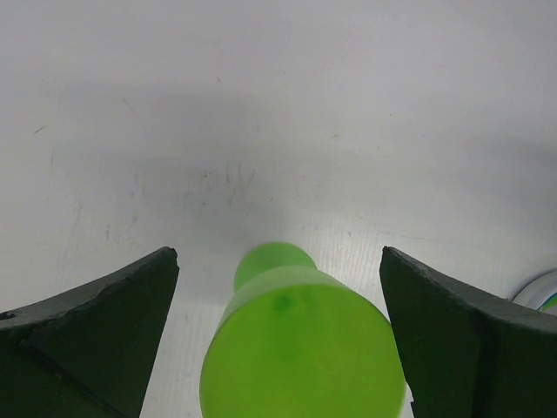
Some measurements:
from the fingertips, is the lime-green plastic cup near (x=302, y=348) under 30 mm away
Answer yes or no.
No.
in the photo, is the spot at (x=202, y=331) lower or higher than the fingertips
Lower.
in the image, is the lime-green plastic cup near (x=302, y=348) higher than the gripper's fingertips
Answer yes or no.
No.
